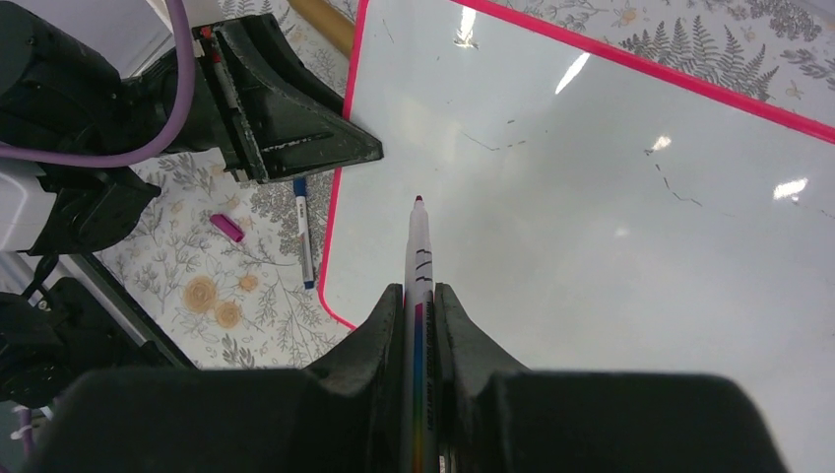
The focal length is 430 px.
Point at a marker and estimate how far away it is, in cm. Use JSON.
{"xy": [417, 266], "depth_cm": 15.3}
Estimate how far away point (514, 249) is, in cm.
28.8
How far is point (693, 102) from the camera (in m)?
0.203
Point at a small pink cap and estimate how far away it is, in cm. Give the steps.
Position in the image: (226, 227)
Endpoints: (213, 214), (242, 239)
Apparent size = √((242 - 213)² + (239 - 214)²) = 38 px
Real size ≈ 4.4 cm
Distance = focal length · real size / apparent size = 430 · 4.4 / 38 = 49.8 cm
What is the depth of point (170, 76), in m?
0.277
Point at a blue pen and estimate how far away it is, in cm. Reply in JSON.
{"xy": [302, 233], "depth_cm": 45.0}
